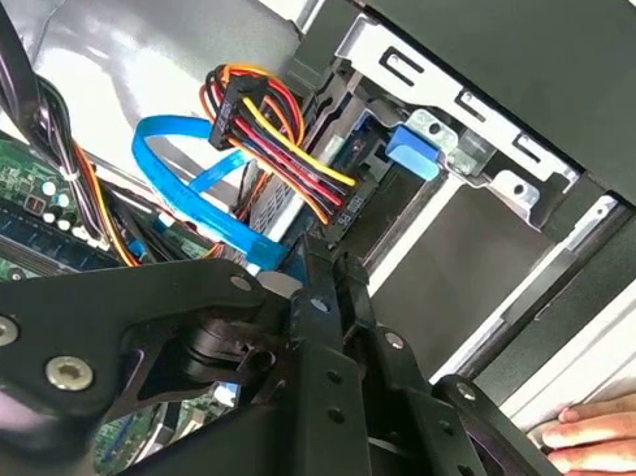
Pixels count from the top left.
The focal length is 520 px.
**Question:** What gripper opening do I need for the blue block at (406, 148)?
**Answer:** Around 0.010 meters across.

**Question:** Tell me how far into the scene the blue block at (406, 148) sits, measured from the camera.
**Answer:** About 0.156 meters from the camera.

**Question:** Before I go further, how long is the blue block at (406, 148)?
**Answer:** Roughly 0.018 meters.

